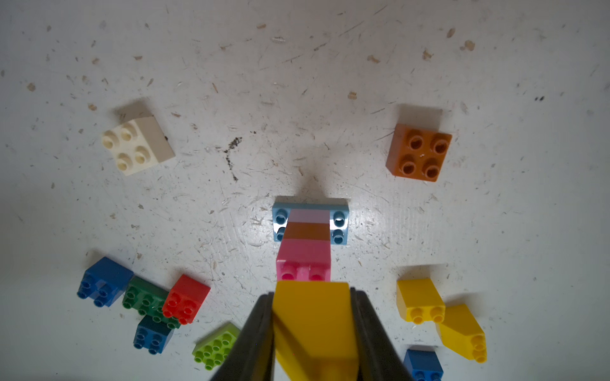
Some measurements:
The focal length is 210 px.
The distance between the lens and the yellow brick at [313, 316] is 8.1 centimeters.
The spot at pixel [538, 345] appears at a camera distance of 23.0 centimeters.
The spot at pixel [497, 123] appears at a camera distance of 15.7 centimeters.
